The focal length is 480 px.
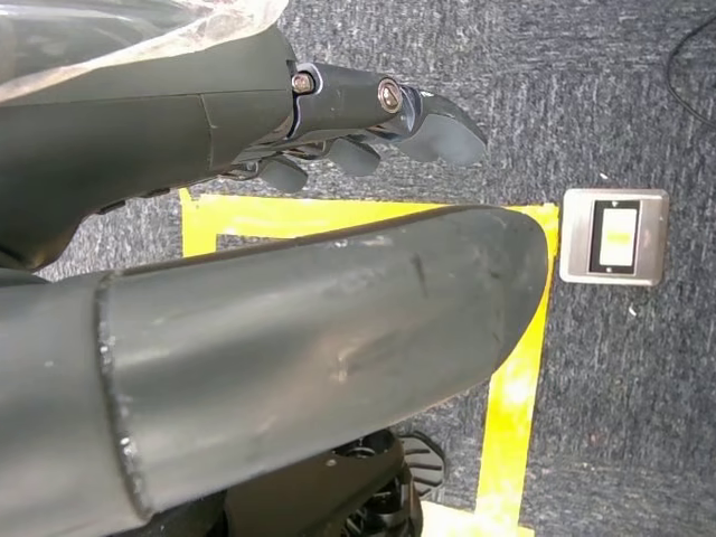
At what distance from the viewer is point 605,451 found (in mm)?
642

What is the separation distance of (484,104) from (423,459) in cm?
50.6

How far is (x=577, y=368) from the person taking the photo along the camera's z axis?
0.639 meters

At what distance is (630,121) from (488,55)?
0.194m

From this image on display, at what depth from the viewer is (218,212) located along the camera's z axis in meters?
0.744

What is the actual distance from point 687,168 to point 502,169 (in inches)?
8.49

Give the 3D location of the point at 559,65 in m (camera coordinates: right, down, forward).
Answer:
(0.252, -0.254, 0.600)

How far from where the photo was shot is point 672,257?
1.939ft

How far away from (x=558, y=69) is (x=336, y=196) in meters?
0.331

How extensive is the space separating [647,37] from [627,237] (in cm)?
24.0

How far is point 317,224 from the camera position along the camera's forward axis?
70.6 cm

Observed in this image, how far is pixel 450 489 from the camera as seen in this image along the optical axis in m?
0.708

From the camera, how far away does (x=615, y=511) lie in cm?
64.9

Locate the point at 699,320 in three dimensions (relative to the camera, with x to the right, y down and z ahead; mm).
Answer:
(426, 65, 592)

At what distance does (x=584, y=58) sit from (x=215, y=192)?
0.547 metres

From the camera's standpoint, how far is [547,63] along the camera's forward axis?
60.3cm

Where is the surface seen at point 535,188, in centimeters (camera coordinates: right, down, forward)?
(23.0, -10.4, 62.5)

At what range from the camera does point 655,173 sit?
58.5cm
